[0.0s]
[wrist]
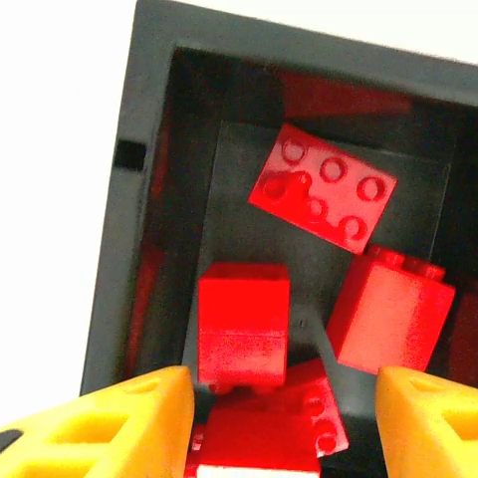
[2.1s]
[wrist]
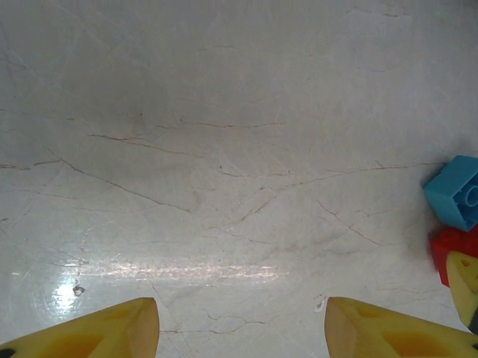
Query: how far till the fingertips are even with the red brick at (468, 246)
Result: around 9.1 cm
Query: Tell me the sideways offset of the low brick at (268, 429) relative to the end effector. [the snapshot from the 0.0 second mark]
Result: left 0.5 cm
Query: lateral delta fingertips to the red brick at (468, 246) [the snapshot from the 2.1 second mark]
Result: right 14.1 cm
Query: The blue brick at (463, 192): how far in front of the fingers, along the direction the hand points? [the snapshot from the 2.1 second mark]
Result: around 9.7 cm
